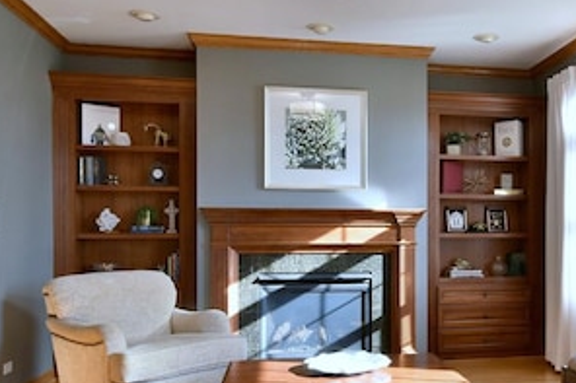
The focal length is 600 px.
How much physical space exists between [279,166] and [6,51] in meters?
1.98

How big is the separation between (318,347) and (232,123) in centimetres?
198

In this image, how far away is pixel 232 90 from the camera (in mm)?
5197

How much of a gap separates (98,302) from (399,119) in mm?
2726

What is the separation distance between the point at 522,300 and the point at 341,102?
96.8 inches

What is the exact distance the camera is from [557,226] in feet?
15.7

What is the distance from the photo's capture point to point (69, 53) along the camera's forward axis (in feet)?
18.6

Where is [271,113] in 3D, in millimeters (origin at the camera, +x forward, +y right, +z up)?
(5146, -99, 629)

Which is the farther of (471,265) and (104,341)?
(471,265)

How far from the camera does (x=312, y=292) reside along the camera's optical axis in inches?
200

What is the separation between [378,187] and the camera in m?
5.13

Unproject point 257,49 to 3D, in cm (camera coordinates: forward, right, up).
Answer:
(522, -20, 116)

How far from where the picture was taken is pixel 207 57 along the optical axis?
206 inches

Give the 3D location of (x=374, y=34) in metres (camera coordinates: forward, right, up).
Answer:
(4.88, 0.71, 1.25)

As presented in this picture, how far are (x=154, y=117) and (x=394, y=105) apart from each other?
6.94ft

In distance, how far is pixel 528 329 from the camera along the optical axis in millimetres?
5283

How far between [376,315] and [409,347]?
387 millimetres

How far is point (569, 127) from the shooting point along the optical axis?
15.3ft

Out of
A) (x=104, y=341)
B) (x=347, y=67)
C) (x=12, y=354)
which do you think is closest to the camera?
(x=104, y=341)

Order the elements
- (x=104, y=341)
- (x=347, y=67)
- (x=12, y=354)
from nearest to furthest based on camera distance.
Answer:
(x=104, y=341)
(x=12, y=354)
(x=347, y=67)

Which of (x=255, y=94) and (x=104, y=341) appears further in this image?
(x=255, y=94)

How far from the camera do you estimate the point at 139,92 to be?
5.49m
